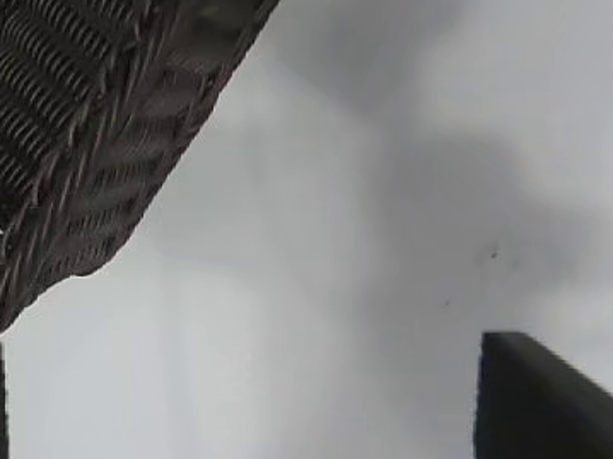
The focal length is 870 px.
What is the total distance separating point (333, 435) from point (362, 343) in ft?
0.110

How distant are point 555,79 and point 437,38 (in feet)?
0.142

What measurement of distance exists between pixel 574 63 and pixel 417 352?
0.352 ft

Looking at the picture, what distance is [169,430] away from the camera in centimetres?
34.5

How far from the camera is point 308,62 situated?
0.332 metres

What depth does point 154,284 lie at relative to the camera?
13.90 inches

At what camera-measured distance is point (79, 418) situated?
367mm

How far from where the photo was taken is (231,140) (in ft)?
1.125

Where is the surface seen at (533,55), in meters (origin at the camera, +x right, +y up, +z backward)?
(0.075, 0.058, -0.297)

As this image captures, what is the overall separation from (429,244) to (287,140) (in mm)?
69

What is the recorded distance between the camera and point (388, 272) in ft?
1.013

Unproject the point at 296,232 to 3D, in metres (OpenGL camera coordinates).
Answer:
(-0.004, -0.001, -0.326)

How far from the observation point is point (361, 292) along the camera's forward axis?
12.29 inches

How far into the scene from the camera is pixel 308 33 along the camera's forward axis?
334mm

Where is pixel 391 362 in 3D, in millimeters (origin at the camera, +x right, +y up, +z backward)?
(29, -45, -305)

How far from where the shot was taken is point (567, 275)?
0.929ft

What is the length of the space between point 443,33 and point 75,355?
0.658 feet

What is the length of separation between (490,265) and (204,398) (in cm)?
12.1
